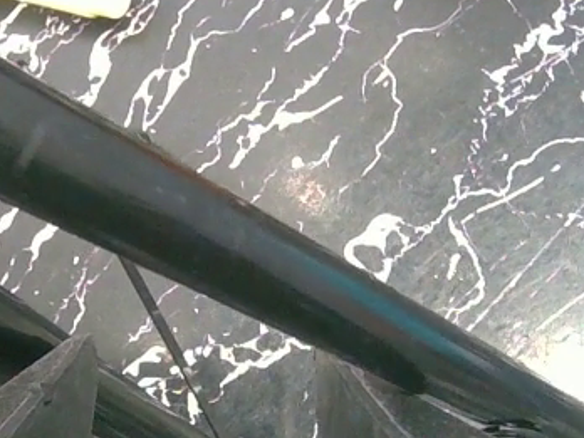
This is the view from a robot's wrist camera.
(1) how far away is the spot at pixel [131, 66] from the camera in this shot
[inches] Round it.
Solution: About 15 inches
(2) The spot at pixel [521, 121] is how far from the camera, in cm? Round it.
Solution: About 30 centimetres
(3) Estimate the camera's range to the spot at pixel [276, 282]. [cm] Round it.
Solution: About 9 centimetres
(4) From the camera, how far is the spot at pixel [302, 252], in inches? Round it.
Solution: About 4 inches
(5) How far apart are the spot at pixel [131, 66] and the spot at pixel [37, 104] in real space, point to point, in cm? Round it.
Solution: About 33 centimetres
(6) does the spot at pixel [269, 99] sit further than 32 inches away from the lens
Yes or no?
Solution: No
